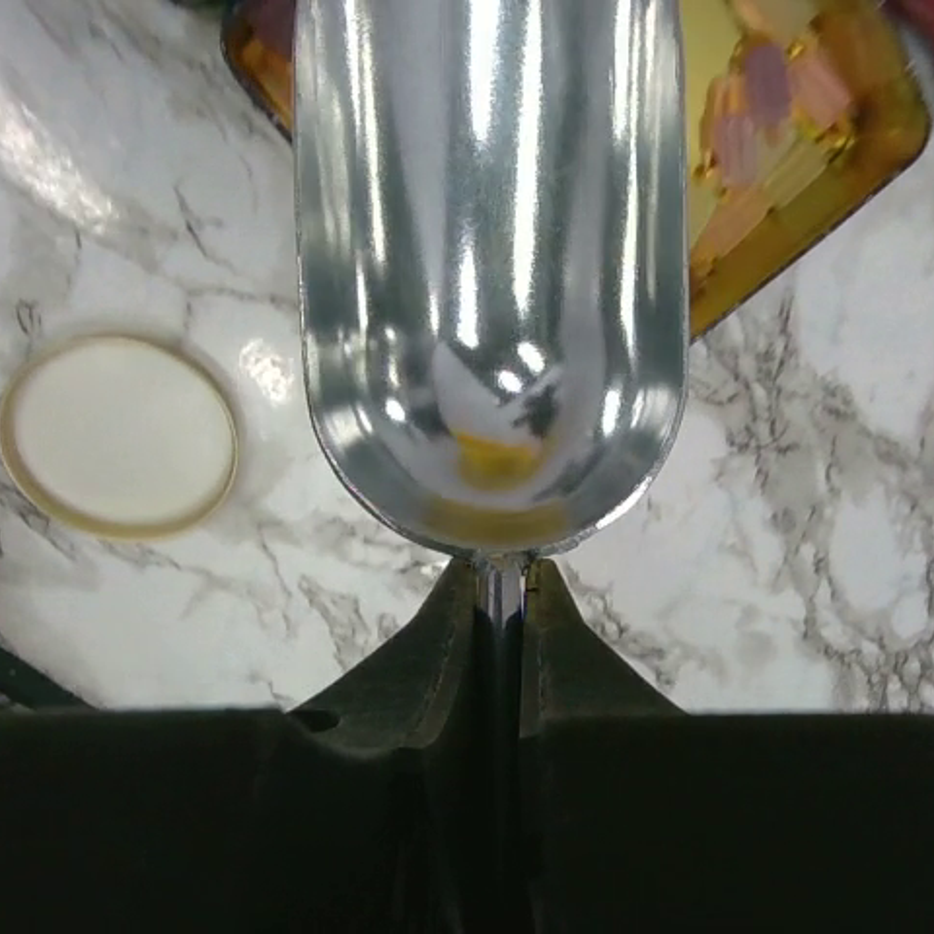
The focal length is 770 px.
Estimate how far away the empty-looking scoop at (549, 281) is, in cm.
12.1
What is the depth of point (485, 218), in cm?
11.0
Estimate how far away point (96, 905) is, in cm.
2.9
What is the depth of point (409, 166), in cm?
10.9
